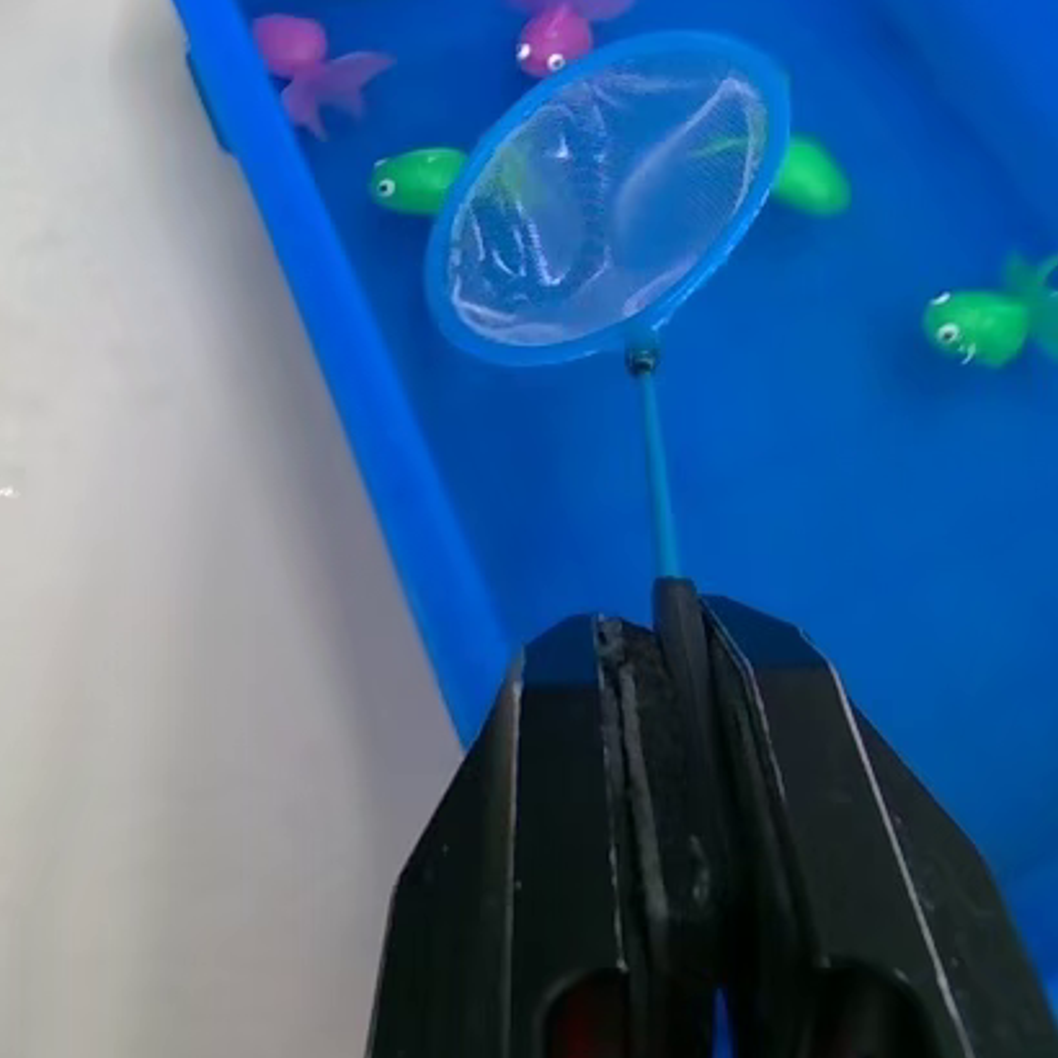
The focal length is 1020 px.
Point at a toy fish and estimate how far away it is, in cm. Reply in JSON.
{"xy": [331, 83], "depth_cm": 24.4}
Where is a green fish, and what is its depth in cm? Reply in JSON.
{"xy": [984, 329], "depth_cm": 21.4}
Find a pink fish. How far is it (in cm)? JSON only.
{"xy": [561, 6], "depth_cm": 24.9}
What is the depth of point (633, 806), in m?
0.066
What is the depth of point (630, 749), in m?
0.070
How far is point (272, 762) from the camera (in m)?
0.203
